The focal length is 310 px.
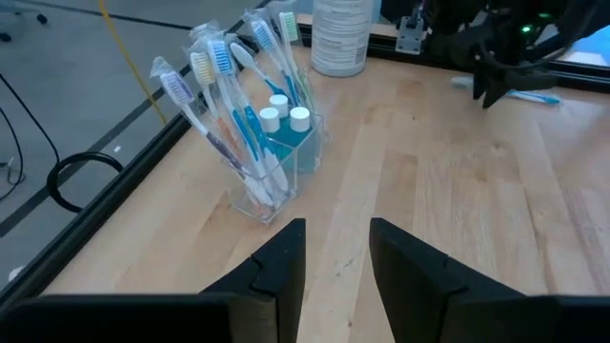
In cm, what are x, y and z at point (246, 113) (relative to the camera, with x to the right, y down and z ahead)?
(-6.5, -6.5, 32.9)

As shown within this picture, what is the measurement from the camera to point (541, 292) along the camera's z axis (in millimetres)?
312

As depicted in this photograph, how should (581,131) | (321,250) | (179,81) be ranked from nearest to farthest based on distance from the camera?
1. (179,81)
2. (321,250)
3. (581,131)

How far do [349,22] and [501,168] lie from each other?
1.086ft

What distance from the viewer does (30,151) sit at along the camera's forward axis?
1.668 metres

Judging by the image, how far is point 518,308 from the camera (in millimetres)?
40

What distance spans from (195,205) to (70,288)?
0.484 feet

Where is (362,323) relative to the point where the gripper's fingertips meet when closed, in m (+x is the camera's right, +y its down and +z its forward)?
(0.042, 0.122, 0.181)

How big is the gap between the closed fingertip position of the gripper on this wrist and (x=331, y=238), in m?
0.251

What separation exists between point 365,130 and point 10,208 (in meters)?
1.750

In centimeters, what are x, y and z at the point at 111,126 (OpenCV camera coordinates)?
(-116.8, -28.9, 183.0)

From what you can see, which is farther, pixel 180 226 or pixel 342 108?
pixel 342 108

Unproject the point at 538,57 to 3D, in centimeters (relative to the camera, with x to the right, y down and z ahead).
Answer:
(33.7, -17.0, 44.4)

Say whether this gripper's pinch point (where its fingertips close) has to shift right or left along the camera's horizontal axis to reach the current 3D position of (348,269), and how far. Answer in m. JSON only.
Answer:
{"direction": "right", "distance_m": 0.033}

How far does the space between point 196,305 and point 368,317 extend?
296mm

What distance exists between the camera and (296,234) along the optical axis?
0.293 feet

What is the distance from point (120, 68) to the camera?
2.294m

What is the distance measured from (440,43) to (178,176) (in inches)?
21.46

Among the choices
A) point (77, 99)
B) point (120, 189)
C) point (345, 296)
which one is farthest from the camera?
point (77, 99)

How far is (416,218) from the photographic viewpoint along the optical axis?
14.71 inches

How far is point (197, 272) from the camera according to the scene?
323 millimetres

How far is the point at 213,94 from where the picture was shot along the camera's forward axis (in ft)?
1.015

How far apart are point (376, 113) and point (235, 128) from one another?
0.895ft

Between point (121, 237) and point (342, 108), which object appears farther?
point (342, 108)

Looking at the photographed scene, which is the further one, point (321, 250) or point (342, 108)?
point (342, 108)

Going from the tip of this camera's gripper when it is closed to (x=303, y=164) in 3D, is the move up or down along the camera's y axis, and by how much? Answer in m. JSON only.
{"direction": "up", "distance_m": 0.032}

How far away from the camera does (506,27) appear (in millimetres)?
427
